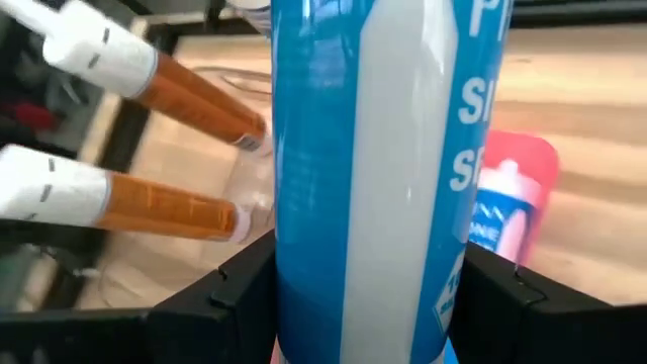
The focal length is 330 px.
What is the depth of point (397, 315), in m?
0.071
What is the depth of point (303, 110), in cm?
6.3
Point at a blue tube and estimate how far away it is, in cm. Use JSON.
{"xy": [385, 74], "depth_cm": 5.7}
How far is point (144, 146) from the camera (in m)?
0.536
